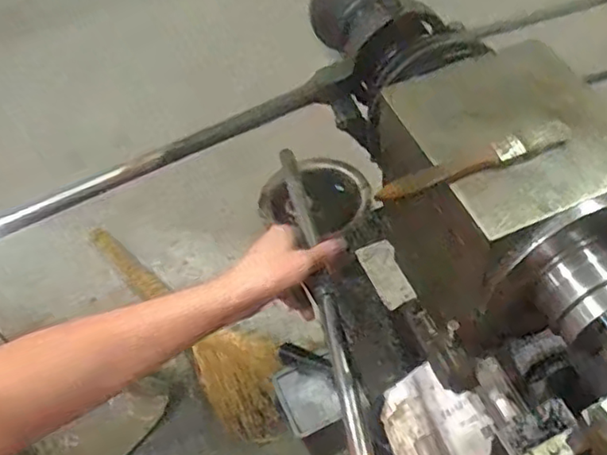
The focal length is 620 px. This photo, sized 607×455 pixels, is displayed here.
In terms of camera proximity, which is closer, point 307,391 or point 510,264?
point 510,264

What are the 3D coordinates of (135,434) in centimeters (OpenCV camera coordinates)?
(-36.4, 46.4, 140.8)

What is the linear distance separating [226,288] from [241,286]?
0.043 ft

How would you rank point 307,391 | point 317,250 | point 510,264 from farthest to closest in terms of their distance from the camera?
1. point 307,391
2. point 317,250
3. point 510,264

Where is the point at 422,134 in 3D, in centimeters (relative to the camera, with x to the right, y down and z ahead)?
(9.0, -6.9, 46.0)

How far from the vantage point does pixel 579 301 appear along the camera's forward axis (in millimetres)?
417

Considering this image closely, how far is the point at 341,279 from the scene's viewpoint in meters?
0.75

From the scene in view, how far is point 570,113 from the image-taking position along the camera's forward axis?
1.525 ft

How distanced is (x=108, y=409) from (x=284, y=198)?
891 millimetres

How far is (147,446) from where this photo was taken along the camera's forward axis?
4.589 ft

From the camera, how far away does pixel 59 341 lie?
0.47 meters

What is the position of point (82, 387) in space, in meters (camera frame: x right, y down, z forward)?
(-0.152, 0.115, 0.457)

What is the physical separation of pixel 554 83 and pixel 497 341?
23.1cm

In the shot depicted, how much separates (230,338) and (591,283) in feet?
3.92

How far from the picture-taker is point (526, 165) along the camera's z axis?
432 mm

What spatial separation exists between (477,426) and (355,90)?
36.7 cm

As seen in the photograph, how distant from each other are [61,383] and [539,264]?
0.34 meters

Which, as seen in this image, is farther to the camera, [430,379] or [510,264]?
[430,379]

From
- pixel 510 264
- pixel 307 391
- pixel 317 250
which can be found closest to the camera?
pixel 510 264

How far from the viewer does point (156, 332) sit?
0.51 metres

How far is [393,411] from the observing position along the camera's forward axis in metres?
0.65

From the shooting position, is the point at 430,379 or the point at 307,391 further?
the point at 307,391
